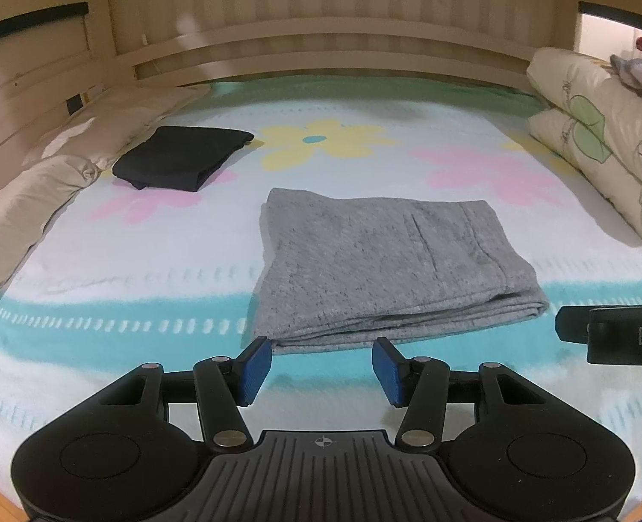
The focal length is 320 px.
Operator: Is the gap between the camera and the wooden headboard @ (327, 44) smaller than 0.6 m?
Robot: No
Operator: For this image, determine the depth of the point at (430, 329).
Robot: 0.265 m
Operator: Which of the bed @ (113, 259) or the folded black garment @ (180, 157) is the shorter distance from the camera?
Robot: The bed
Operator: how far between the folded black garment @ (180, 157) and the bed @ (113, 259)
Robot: 0.254 m
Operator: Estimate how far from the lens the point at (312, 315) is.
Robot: 0.262 m
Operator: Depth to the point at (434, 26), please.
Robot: 0.852 m
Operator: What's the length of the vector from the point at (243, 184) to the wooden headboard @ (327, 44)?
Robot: 0.823 m
